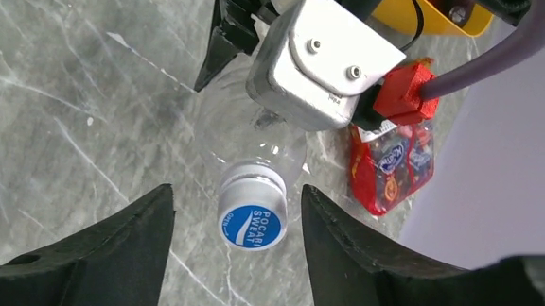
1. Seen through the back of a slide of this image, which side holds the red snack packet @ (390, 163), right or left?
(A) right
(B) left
B
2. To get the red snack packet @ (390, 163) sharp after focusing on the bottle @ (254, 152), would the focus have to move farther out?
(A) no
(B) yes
B
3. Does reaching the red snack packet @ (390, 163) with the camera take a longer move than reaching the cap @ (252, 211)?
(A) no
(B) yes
B
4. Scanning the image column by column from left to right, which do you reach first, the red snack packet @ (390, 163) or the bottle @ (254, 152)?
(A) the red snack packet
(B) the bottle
B
